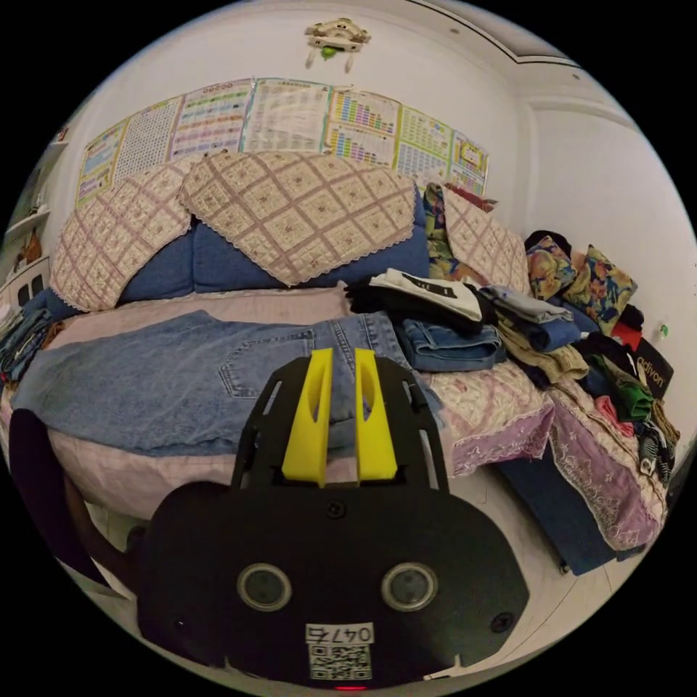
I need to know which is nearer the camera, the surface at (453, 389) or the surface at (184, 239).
the surface at (453, 389)

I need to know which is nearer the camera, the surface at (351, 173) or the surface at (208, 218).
the surface at (208, 218)

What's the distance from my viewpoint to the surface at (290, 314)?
74.1 centimeters

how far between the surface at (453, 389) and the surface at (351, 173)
119.0 centimeters

